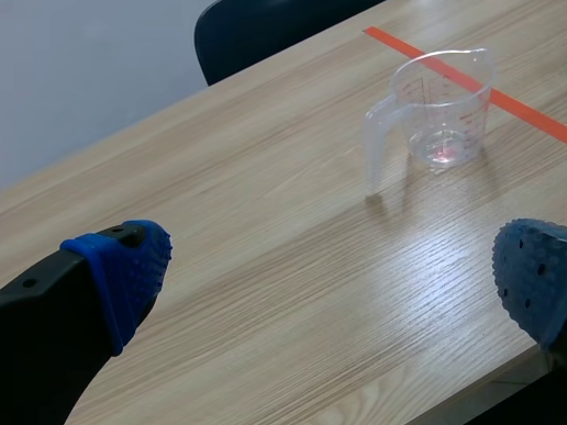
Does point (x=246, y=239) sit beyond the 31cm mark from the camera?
yes
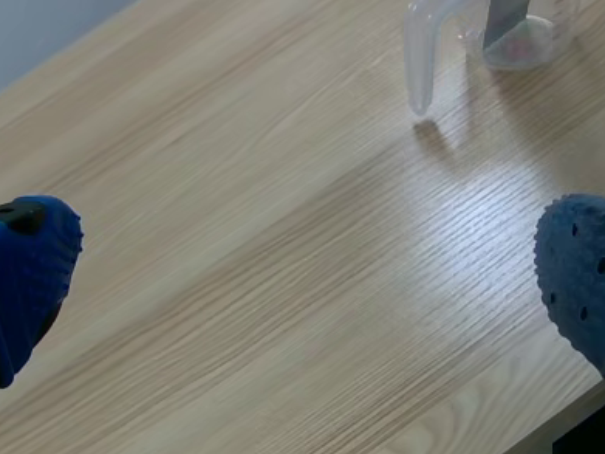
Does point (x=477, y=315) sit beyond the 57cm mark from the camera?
no
